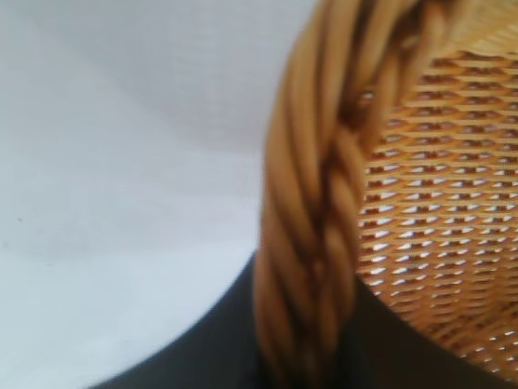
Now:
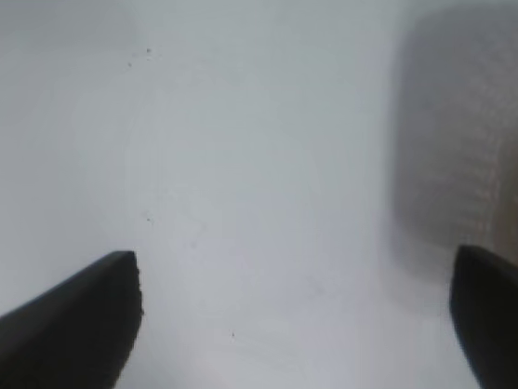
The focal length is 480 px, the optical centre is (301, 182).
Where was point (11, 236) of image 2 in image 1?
out of view
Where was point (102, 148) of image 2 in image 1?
out of view
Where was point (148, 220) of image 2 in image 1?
out of view
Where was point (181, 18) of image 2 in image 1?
out of view
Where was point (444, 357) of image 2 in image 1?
[153, 334]
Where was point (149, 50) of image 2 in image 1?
out of view
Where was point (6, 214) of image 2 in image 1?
out of view
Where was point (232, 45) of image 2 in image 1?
out of view
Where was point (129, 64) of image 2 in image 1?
out of view
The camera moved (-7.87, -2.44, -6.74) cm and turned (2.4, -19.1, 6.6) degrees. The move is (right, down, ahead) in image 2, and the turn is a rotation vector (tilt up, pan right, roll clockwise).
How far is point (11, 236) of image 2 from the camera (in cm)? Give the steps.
In image 1: out of view, so can't triangulate
Estimated depth ≈ 30.1 cm
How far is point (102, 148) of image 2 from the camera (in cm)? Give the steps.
In image 1: out of view, so can't triangulate
Estimated depth ≈ 29.0 cm
